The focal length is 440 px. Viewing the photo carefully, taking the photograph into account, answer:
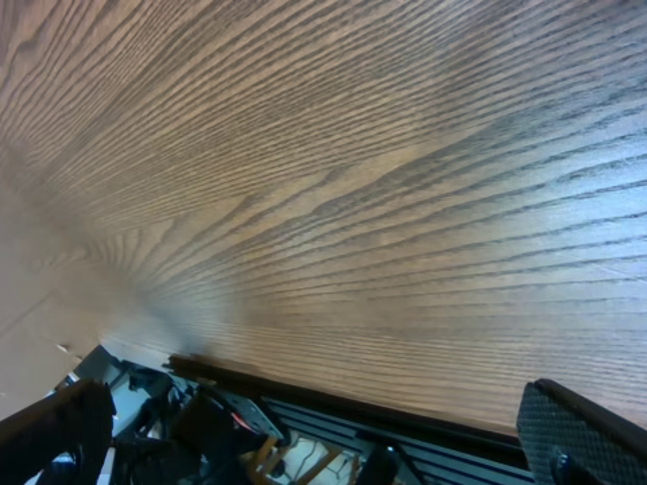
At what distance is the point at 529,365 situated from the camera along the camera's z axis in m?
0.224

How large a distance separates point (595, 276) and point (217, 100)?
191mm

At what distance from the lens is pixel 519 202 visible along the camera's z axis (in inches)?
6.62

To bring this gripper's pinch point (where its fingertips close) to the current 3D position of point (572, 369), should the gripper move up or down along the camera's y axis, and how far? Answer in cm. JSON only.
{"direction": "down", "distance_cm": 2.6}

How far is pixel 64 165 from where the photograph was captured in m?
0.397

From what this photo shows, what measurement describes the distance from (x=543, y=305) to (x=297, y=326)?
0.194 metres

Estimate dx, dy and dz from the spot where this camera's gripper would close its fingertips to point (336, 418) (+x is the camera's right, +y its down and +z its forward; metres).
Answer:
(0.013, 0.114, 0.275)

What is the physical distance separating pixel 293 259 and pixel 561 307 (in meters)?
0.155

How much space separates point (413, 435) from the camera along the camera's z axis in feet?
1.043

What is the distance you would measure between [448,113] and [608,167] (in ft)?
0.181

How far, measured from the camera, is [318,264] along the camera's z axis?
0.889 feet

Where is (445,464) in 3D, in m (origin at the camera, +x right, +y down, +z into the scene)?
(0.087, 0.158, 0.312)

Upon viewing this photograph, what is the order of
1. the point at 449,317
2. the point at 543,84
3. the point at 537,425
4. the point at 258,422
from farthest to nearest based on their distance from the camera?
the point at 258,422 > the point at 449,317 > the point at 543,84 > the point at 537,425

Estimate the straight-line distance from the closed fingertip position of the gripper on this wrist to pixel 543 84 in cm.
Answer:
11.8

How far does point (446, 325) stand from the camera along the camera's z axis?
0.788ft

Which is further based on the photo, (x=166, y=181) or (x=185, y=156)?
(x=166, y=181)

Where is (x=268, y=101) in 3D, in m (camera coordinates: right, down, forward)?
(-0.026, -0.067, 0.206)

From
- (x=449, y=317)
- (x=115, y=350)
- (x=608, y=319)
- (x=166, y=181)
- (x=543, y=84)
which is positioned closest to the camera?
(x=543, y=84)

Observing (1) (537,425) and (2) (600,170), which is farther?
(2) (600,170)

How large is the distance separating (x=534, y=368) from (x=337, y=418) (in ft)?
0.632

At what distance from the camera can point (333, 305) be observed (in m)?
0.293

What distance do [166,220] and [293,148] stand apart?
17.6cm

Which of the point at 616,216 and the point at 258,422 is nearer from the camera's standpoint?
the point at 616,216

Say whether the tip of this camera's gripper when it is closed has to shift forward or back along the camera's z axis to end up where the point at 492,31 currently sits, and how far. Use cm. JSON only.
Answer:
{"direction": "forward", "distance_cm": 4.0}

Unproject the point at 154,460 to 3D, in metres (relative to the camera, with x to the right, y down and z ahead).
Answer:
(-0.176, 0.226, 0.448)

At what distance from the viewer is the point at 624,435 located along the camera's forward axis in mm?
67

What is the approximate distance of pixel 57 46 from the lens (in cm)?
27.6
